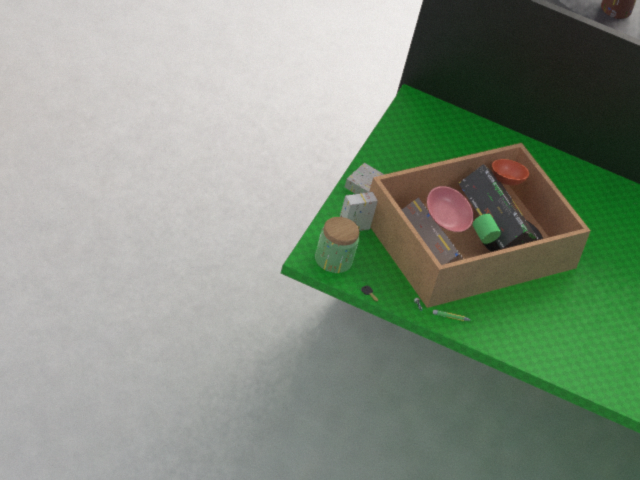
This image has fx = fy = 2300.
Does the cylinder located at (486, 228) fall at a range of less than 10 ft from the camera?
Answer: No
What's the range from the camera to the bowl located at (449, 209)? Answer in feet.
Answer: 16.9 ft
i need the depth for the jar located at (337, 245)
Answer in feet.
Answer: 16.4 ft
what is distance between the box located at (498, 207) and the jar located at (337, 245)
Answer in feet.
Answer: 1.3 ft
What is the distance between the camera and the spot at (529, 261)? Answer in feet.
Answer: 16.8 ft
